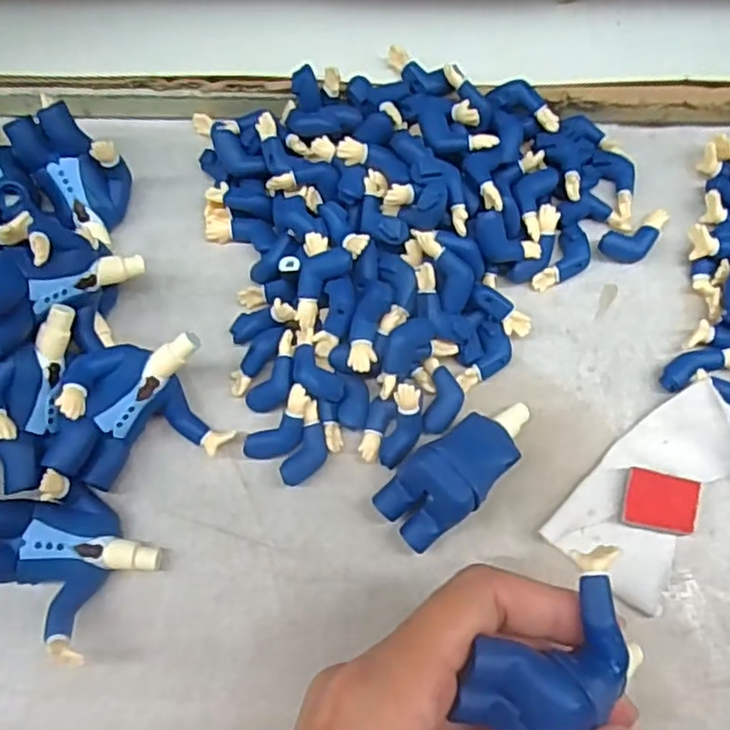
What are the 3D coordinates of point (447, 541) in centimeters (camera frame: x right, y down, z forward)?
(2.6, 5.6, 21.9)

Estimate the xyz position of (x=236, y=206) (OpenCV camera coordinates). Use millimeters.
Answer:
(-46, -57, 244)

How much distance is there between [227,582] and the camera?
213mm

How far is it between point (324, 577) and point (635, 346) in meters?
0.13

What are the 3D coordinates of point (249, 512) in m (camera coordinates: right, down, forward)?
(-0.037, 0.048, 0.222)

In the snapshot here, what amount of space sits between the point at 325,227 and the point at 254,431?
73 mm

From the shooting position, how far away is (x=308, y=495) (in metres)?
0.22

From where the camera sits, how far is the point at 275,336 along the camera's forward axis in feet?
0.75

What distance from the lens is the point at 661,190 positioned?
0.26 meters

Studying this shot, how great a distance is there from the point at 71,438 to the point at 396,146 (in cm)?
14.1

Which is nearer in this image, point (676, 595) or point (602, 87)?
point (676, 595)

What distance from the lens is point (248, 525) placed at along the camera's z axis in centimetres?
22.0

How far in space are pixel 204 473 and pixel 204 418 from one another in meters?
0.02

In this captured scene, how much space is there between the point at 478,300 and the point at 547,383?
0.124 feet

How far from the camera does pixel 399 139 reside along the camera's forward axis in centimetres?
23.4

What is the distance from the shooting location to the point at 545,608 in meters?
0.17

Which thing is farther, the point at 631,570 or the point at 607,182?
the point at 607,182

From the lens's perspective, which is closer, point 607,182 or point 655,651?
point 655,651

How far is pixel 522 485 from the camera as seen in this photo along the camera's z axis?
22.4 centimetres

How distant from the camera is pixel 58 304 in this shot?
210 mm

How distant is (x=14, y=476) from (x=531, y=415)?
0.539ft
